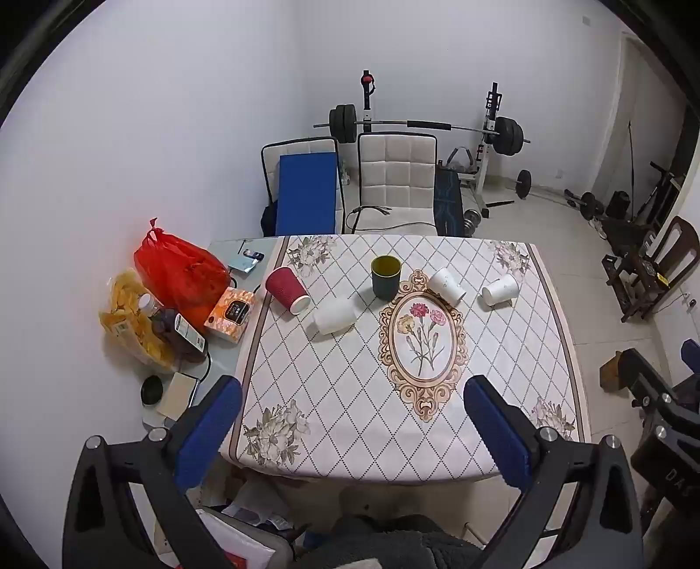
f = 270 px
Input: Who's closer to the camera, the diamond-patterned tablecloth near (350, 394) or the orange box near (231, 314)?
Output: the diamond-patterned tablecloth
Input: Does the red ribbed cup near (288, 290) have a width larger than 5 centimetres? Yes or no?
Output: yes
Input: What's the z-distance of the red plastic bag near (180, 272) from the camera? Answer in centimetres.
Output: 58.6 centimetres
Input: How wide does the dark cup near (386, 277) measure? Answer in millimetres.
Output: 66 millimetres
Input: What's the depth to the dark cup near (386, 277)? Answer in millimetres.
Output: 602 millimetres
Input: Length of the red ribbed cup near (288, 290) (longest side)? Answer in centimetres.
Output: 12.5 centimetres
